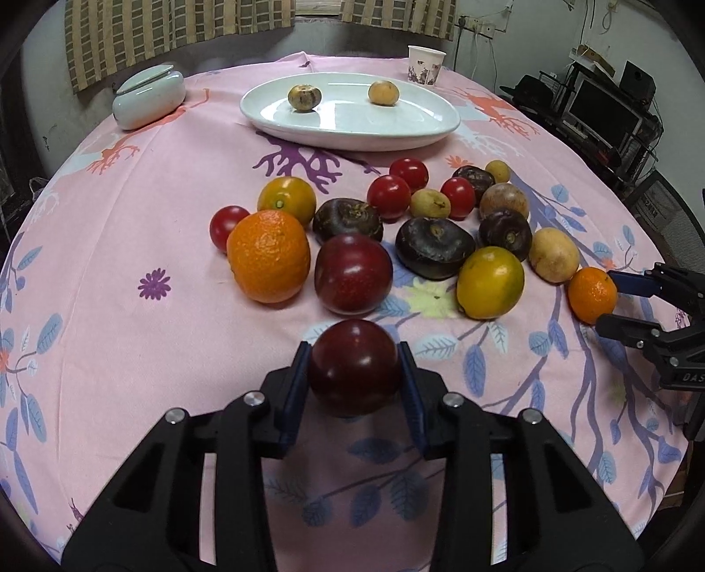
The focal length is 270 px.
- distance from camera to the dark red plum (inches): 3.6
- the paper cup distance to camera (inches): 14.1
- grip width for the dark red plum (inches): 1.4
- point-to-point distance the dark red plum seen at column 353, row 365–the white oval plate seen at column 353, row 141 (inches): 6.8
